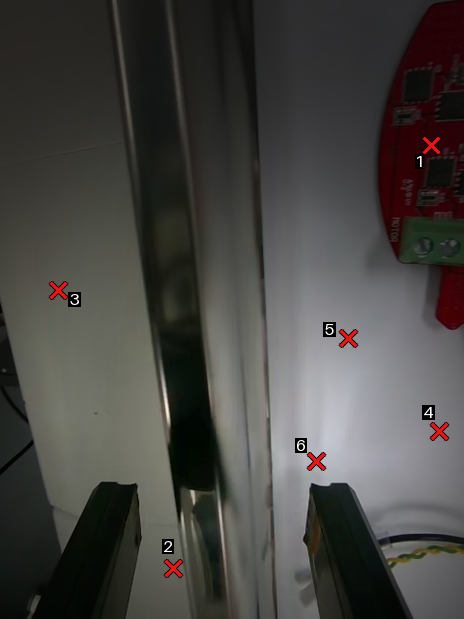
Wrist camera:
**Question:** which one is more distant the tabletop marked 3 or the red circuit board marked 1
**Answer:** tabletop

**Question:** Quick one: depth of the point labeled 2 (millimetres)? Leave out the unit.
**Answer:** 142

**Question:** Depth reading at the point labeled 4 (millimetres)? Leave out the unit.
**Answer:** 108

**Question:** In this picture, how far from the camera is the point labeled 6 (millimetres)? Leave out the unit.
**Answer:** 116

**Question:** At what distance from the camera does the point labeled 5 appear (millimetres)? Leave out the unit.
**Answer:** 103

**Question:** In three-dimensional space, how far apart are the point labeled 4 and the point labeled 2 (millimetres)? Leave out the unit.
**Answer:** 107

